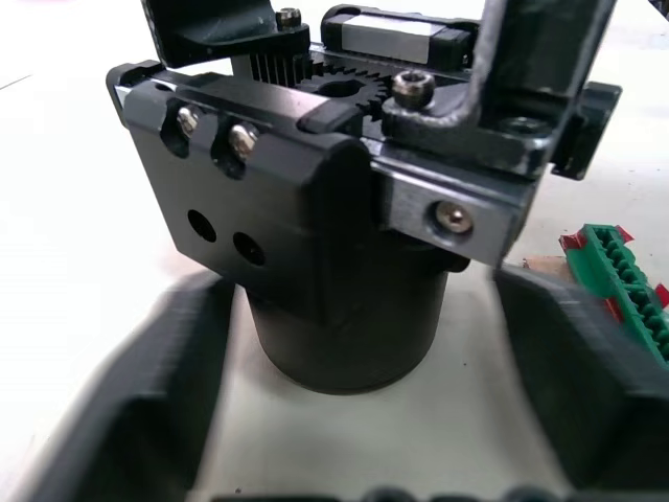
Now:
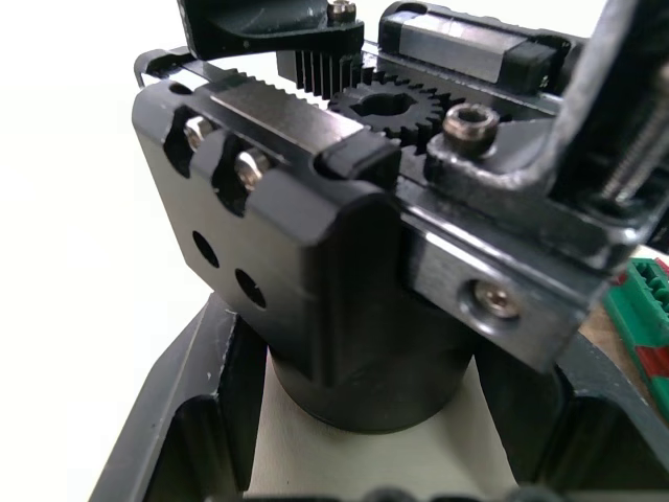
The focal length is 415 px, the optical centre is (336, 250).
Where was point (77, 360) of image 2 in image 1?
[92, 320]
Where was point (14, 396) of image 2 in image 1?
[39, 347]
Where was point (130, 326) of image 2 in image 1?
[137, 295]
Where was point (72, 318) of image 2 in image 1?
[91, 287]
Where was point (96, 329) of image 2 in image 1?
[110, 297]
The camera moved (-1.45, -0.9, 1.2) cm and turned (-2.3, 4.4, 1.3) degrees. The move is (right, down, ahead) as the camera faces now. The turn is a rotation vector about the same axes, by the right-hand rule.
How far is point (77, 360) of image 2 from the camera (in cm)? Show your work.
In image 1: (92, 320)
Lens distortion: small
Corrected for the turn = (92, 320) rotated by (2.3, -4.4, -1.3) degrees = (50, 312)
Disparity in y = 312 - 360 = -48 px
Pixels from centre = 312 - 250 = 62 px
Depth = (focal length × move down - pixels from centre × move ahead) / disparity = (415 × (-0.9) - 62 × 1.2) / (-48) = (-373.5 - 74.4) / (-48) = -447.9 / (-48) = 9.3 cm
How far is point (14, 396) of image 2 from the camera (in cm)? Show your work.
In image 1: (39, 347)
Lens distortion: small
Corrected for the turn = (39, 347) rotated by (2.3, -4.4, -1.3) degrees = (-7, 342)
Disparity in y = 342 - 396 = -54 px
Pixels from centre = 342 - 250 = 92 px
Depth = (focal length × move down - pixels from centre × move ahead) / disparity = (415 × (-0.9) - 92 × 1.2) / (-54) = (-373.5 - 110.4) / (-54) = -483.9 / (-54) = 9.0 cm
